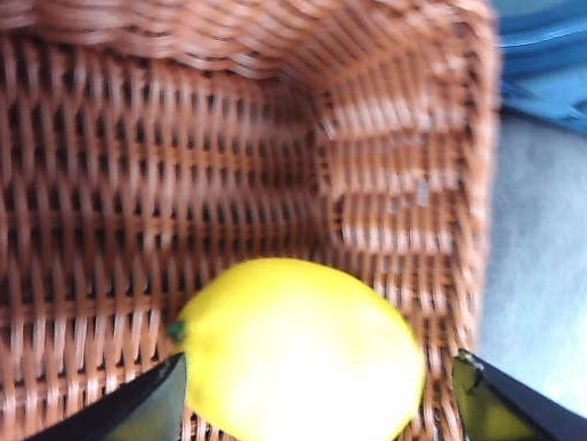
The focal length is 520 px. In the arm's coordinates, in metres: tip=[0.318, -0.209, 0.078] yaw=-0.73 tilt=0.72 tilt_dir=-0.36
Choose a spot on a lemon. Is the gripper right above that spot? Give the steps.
Lemon: at (300, 361)
Where the gripper would land: (316, 366)
Offset right in the image ≈ -0.004 m
Offset up in the image ≈ 0.002 m
Image right, in the arm's axes = (cos(yaw), sin(yaw)) = (cos(-0.73), sin(-0.73)) = (0.745, -0.667)
Image up, in the arm's axes = (-sin(yaw), cos(yaw)) = (0.667, 0.745)
Move = offset right × image right + offset up × image up = -0.004 × (0.745, -0.667) + 0.002 × (0.667, 0.745) = (-0.002, 0.004) m
New position = tip + move = (0.318, -0.209) + (-0.002, 0.004) = (0.316, -0.205) m
Length of the move = √((-0.002)² + 0.004²) = 0.004 m
Lined up (within 0.02 m)? 0.004 < 0.02, so yes
